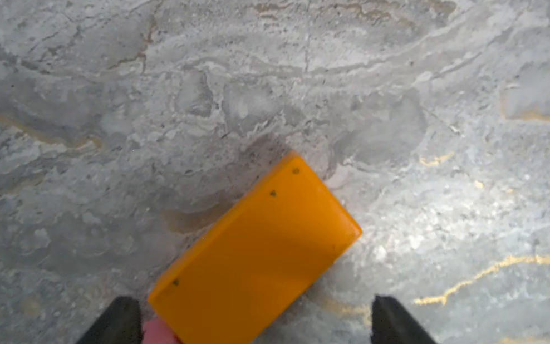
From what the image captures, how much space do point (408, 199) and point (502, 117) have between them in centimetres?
3.8

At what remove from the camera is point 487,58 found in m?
0.117

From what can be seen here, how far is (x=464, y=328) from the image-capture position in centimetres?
13.3

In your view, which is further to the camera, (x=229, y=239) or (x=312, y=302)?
(x=312, y=302)

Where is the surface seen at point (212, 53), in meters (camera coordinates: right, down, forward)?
(-0.020, -0.036, 0.114)

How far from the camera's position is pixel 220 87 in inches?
4.56

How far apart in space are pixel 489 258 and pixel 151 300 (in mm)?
105

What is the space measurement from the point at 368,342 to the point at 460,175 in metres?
0.059

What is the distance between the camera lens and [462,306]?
132mm

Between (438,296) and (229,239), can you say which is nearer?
(229,239)

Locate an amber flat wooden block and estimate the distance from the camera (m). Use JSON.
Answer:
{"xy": [254, 258], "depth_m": 0.110}

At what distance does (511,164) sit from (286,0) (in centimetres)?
8.6

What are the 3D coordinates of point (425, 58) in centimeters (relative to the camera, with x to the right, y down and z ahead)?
(4.7, -3.4, 11.7)

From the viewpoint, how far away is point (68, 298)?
0.414ft

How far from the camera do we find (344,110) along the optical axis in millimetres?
119

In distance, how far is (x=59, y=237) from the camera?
122 millimetres

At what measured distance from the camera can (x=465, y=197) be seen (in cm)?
12.5
